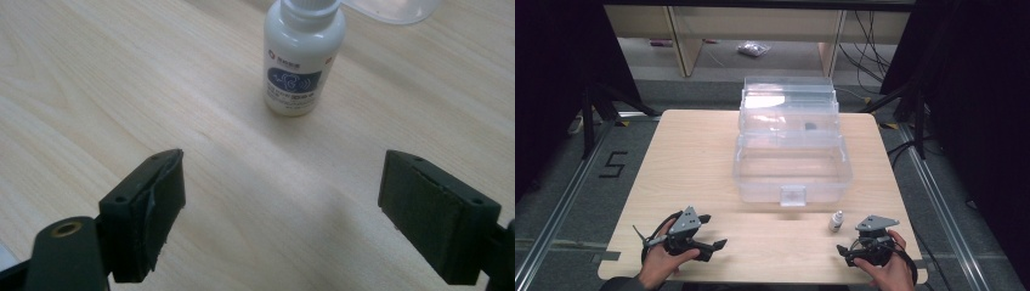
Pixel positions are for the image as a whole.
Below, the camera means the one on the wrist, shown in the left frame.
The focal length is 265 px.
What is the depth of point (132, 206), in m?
0.06
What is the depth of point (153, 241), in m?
0.07
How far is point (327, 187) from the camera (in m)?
0.13
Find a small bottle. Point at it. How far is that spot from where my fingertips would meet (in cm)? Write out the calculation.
Where the fingertips would meet: at (277, 160), depth ≈ 11.2 cm
Small bottle: at (302, 57), depth ≈ 9.5 cm
Ahead = object depth − fingertip depth = 9.5 − 11.2 = -1.7 cm
Right of the fingertips ≈ 0.8 cm
Down from the fingertips ≈ -3.8 cm
Total distance = √(ahead² + right² + down²) = √((-1.7)² + 0.8² + (-3.8)²) = 4.2 cm
